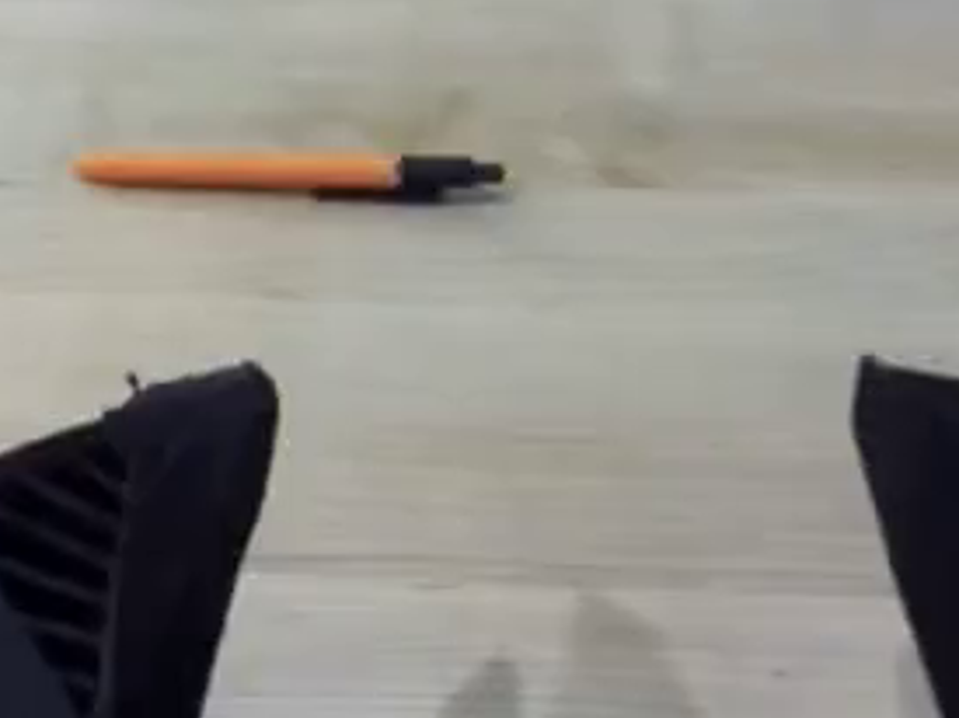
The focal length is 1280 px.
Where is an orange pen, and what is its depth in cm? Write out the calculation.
Location: (284, 176)
Edges: (74, 173), (503, 178)
Span in the image = √((503 − 74)² + (178 − 173)²) = 429 px
Real span ≈ 14.6 cm
Distance from the camera = focal length × real span / span in the image = 1280 × 14.6 / 429 = 43.6 cm
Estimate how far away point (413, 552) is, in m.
0.35
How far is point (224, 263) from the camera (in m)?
0.41
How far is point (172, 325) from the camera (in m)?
0.39
